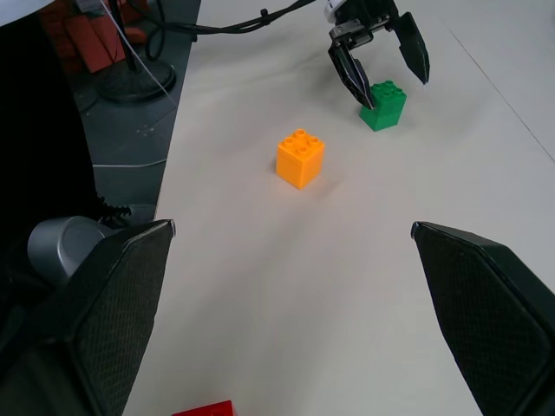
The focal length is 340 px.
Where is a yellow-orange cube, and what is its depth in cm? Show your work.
Pixel: (299, 158)
Opposite edges: (287, 181), (311, 135)
Size in the image = sqrt((311 - 287)^2 + (181 - 135)^2) = 52 px
Physical size ≈ 4.6 cm
Distance from the camera = focal length * physical size / size in the image = 340 * 4.6 / 52 = 30.1 cm
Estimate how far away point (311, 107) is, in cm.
40.2
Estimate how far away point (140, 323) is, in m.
0.076
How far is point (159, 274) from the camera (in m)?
0.090
